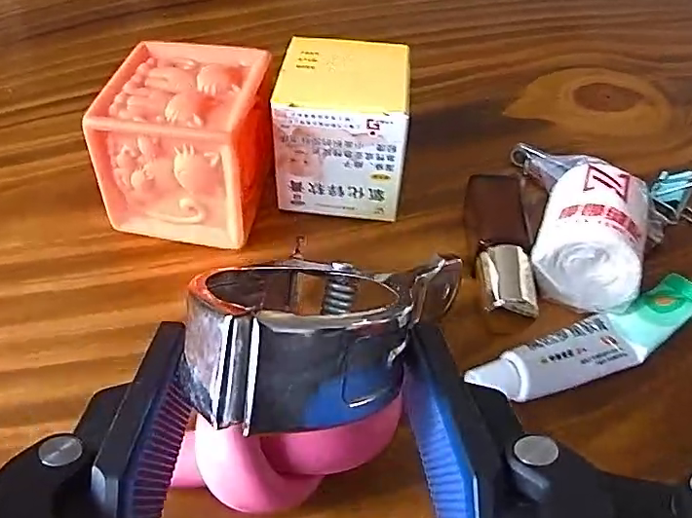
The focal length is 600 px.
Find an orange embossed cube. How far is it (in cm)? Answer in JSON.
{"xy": [182, 144], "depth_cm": 18.6}
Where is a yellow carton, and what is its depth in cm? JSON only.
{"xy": [343, 129], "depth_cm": 19.0}
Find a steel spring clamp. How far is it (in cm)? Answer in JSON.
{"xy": [299, 353], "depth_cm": 9.7}
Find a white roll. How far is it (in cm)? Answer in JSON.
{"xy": [592, 237], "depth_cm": 16.8}
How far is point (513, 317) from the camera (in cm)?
18.7
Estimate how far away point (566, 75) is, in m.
0.297
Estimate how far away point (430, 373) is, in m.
0.097
